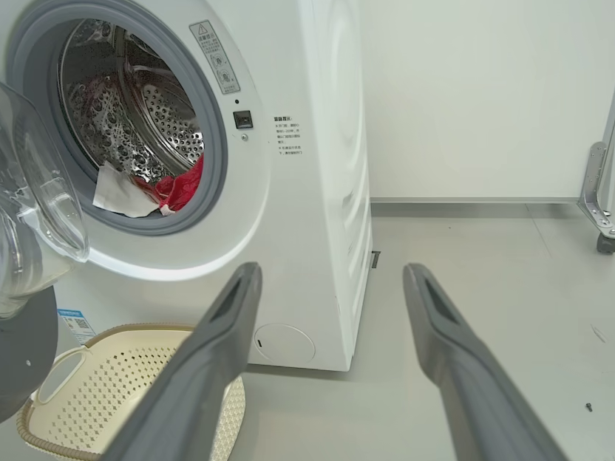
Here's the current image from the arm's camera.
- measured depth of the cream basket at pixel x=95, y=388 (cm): 57.4
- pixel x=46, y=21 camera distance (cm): 43.7
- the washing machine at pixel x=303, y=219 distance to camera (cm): 46.9
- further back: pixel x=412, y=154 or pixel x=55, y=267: pixel x=412, y=154
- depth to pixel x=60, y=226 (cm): 37.5
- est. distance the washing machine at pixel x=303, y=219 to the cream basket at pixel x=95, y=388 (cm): 45.1
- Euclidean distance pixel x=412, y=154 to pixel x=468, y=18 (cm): 30.8
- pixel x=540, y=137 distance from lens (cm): 86.5
